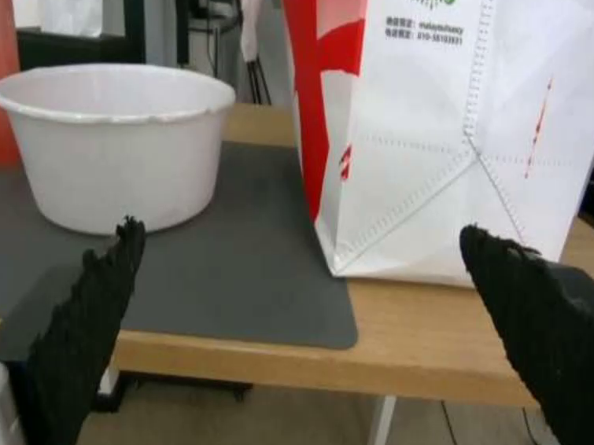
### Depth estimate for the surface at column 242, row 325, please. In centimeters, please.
27.9

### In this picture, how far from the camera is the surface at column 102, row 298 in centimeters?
9.4

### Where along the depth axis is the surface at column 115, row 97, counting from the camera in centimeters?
48.6

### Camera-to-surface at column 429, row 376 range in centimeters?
27.3

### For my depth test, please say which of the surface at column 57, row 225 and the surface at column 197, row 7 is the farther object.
surface at column 197, row 7

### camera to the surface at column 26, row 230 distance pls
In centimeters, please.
34.9

